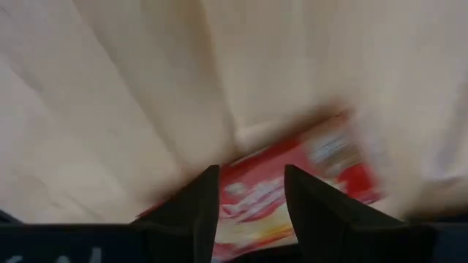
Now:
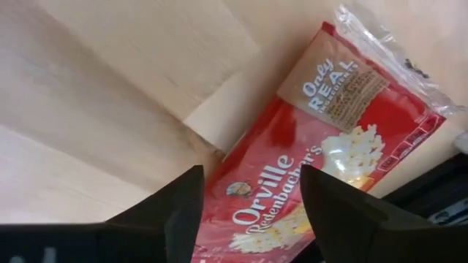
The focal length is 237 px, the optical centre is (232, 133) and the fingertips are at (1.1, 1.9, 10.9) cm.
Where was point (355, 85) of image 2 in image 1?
[342, 155]
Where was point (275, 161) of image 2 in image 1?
[270, 181]
